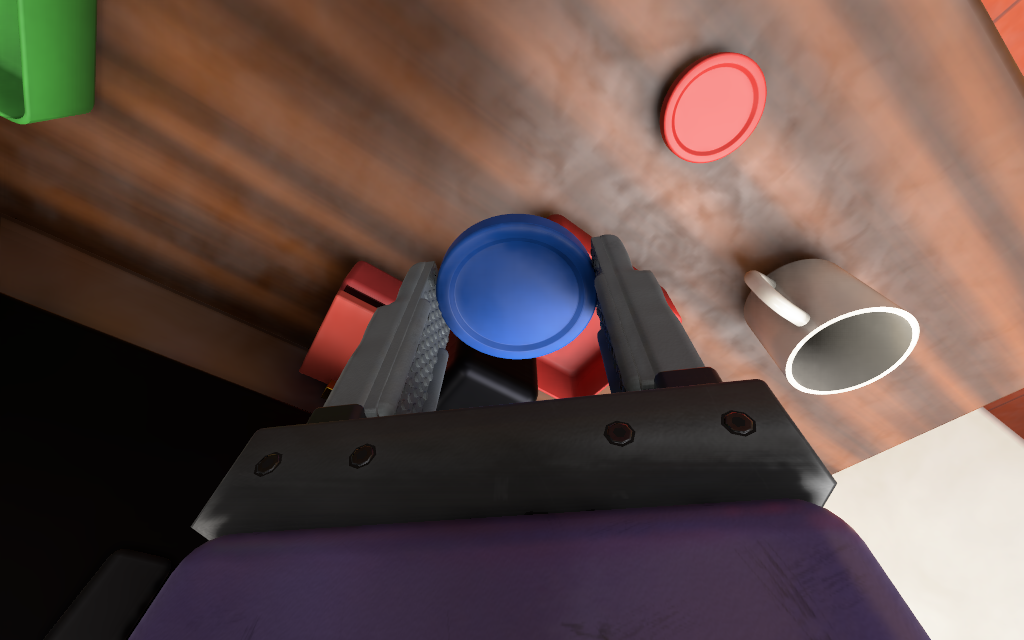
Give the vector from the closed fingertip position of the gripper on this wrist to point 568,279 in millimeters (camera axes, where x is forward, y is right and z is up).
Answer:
(-15, 19, -1)

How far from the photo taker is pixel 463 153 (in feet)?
0.88

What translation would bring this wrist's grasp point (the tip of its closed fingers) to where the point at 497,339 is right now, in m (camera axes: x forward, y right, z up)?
(0.002, -0.008, -0.024)

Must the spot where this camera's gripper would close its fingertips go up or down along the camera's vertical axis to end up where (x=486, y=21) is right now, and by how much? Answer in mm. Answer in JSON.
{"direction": "up", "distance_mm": 160}

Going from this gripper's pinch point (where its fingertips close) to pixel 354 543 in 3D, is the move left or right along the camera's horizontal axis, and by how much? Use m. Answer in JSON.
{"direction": "left", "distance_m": 0.024}

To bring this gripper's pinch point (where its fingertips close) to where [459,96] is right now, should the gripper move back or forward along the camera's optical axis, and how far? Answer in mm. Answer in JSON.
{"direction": "forward", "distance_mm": 94}

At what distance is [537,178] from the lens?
10.90 inches

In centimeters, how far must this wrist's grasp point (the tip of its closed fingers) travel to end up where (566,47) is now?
17.1

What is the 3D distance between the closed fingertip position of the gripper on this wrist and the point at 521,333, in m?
0.02

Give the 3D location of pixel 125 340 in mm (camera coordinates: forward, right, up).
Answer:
(270, -275, -15)

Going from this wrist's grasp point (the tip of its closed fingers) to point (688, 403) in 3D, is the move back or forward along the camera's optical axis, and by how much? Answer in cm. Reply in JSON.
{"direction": "back", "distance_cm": 9.0}

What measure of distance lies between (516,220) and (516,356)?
0.190 feet

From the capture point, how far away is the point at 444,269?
0.439ft

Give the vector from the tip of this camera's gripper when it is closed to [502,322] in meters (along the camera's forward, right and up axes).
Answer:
(-0.003, -0.006, -0.017)

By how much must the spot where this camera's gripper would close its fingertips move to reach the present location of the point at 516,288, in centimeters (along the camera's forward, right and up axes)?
(-1.3, 0.0, -0.4)

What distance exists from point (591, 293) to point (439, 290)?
0.06 meters

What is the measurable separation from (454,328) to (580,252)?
5.7 cm

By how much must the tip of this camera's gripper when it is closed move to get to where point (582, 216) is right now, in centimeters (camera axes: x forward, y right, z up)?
(14.1, 5.3, 6.4)

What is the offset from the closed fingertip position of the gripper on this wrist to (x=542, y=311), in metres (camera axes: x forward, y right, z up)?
(-0.007, 0.010, -0.013)

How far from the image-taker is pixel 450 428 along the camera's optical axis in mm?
67
